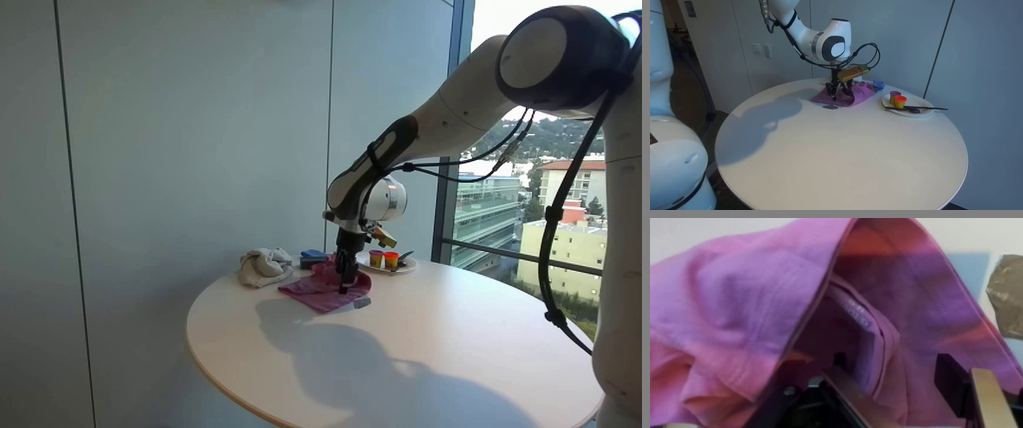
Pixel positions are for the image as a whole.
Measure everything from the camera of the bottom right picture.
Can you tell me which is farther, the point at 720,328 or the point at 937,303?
the point at 937,303

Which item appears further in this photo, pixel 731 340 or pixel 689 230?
pixel 689 230

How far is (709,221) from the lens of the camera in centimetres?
15.6

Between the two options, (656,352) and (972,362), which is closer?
(656,352)

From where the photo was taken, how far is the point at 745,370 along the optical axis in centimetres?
11.3

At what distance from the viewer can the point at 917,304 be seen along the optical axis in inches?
5.89

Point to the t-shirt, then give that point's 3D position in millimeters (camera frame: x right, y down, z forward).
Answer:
(766,283), at (-29, -16, 111)

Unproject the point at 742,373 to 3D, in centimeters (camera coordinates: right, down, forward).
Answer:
(-3.9, 2.1, 11.2)

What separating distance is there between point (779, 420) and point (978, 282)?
123 millimetres

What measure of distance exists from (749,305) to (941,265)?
9.6cm

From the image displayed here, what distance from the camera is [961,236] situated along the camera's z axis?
0.446ft

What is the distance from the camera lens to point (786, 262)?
112 mm

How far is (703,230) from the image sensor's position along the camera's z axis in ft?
0.520

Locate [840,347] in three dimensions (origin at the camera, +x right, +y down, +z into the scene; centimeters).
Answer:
(0.3, 1.5, 16.2)

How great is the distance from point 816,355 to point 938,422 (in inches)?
3.58

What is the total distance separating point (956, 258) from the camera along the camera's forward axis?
141 millimetres

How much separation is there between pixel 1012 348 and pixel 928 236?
0.285 ft

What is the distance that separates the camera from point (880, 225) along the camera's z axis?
0.418ft
